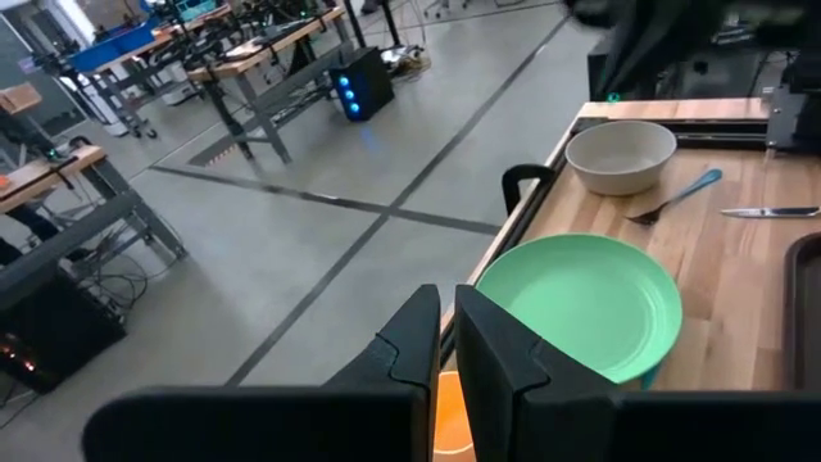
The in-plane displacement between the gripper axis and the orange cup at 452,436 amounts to 1.3 inches to the right and 13.0 inches down.
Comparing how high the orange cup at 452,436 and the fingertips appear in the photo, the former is lower.
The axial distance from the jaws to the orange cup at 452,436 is 10.9 inches.
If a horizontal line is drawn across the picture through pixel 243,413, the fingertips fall above it.
